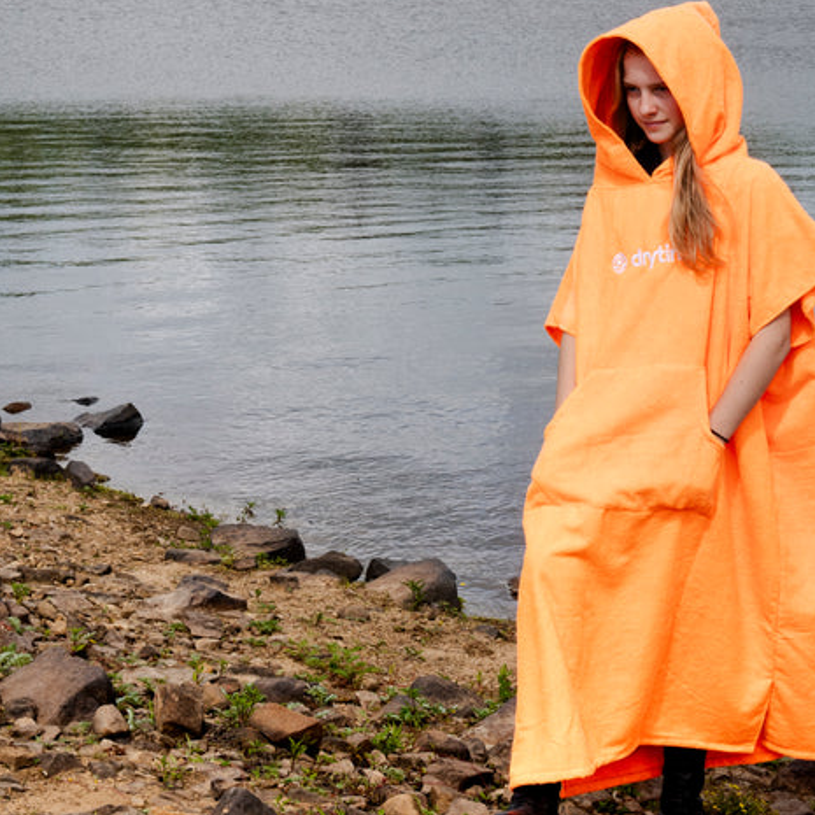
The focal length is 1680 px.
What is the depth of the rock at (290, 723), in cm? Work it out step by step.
Edges: (250, 713), (320, 739)
Actual size ≈ 25.8 cm
Size in pixels = √((320 - 250)² + (739 - 713)²) = 75 px
Depth = focal length × actual size / size in pixels = 1680 × 25.8 / 75 = 577.9 cm
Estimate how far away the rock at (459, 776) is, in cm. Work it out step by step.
Edges: (425, 769), (493, 781)
Actual size ≈ 22.7 cm
Size in pixels = √((493 - 425)² + (781 - 769)²) = 69 px
Depth = focal length × actual size / size in pixels = 1680 × 22.7 / 69 = 552.7 cm
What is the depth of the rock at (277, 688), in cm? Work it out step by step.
Edges: (255, 688), (308, 688)
Actual size ≈ 20.2 cm
Size in pixels = 308 - 255 = 53 px
Depth = focal length × actual size / size in pixels = 1680 × 20.2 / 53 = 640.3 cm
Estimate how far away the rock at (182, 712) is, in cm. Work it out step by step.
Edges: (179, 683), (179, 734)
Actual size ≈ 17.7 cm
Size in pixels = 734 - 683 = 51 px
Depth = focal length × actual size / size in pixels = 1680 × 17.7 / 51 = 583.1 cm
